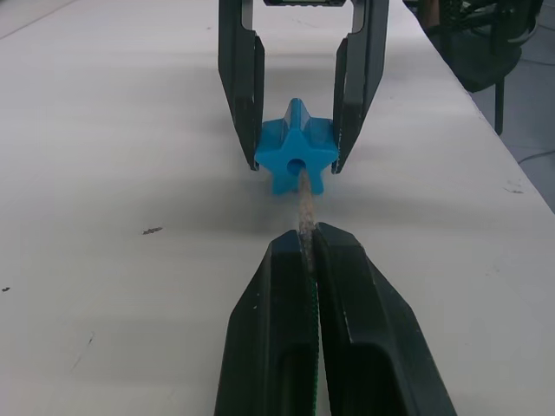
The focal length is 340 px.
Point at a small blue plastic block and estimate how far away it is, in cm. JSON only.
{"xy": [296, 143], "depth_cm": 12.4}
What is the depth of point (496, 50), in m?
0.999
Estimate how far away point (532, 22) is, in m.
0.943
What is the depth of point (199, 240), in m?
0.129
